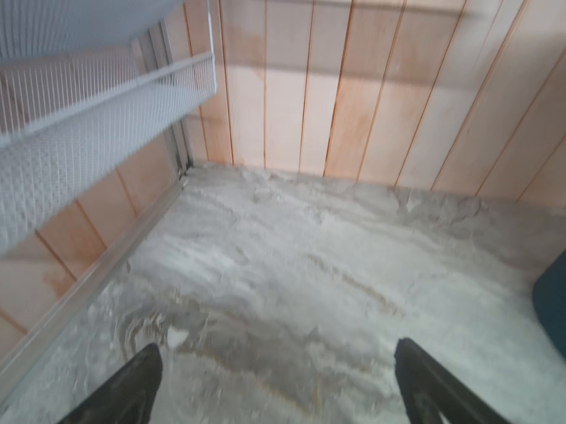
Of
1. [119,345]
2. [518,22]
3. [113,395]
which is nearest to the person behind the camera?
[113,395]

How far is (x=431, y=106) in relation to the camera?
14.95 inches

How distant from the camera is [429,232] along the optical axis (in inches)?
13.48

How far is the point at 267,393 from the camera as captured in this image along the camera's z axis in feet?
0.633

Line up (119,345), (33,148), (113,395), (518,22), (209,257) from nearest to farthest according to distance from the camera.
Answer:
(113,395), (33,148), (119,345), (209,257), (518,22)

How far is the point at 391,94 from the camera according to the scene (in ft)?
1.245

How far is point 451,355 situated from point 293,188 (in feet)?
0.932

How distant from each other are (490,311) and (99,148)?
39.3 cm

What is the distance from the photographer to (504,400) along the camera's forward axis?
0.198 m

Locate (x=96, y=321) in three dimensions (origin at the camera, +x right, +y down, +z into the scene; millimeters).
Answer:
(-186, 102, 230)

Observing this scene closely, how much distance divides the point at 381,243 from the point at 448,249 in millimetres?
88

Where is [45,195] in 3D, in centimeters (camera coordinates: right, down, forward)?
(-14.0, -0.9, 13.7)

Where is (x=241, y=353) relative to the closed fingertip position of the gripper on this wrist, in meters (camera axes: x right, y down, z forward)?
(-0.035, 0.068, 0.122)

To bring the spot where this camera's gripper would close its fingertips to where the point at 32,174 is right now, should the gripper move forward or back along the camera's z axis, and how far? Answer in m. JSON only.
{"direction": "forward", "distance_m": 0.036}

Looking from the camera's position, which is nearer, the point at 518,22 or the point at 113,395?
the point at 113,395

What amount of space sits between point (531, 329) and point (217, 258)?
1.130 ft

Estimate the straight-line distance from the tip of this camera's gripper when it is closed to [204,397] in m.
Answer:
0.145

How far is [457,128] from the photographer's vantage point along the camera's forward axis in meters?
0.391

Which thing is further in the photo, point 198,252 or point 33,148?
point 198,252

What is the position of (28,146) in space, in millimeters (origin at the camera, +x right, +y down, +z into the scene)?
(-135, -33, 124)

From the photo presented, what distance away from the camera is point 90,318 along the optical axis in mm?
231

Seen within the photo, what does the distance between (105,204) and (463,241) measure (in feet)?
1.674

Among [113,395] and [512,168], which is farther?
[512,168]

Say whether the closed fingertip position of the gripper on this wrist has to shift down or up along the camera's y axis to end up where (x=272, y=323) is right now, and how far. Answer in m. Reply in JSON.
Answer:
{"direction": "down", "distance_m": 0.051}

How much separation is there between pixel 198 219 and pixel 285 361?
0.703 ft

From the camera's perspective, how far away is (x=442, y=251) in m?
0.316

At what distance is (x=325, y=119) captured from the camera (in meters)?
0.416
